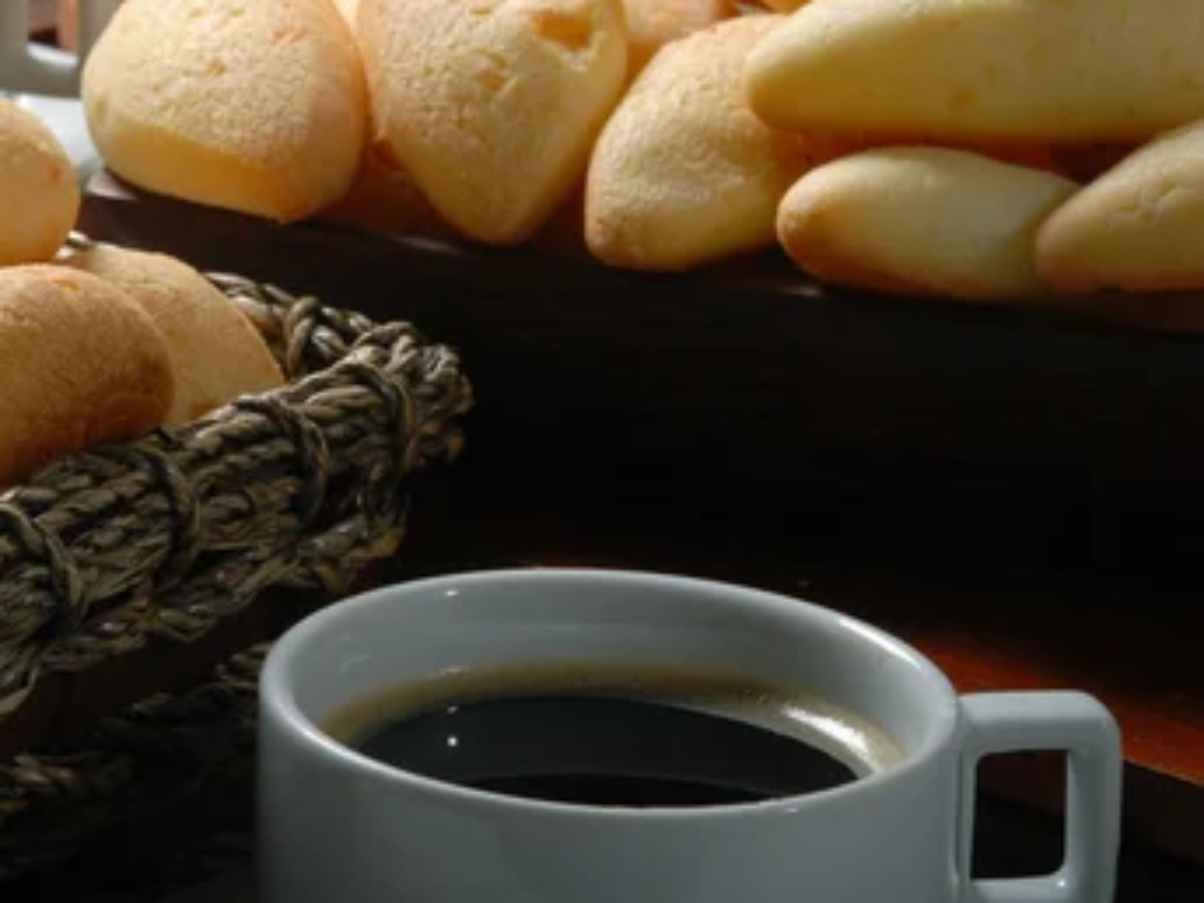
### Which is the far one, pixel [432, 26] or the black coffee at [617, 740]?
pixel [432, 26]

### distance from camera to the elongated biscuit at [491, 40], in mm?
597

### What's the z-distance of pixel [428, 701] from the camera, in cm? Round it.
51

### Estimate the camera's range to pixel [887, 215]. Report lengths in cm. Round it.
56

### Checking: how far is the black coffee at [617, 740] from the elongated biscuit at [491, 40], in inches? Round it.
5

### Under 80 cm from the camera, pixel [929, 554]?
Yes.

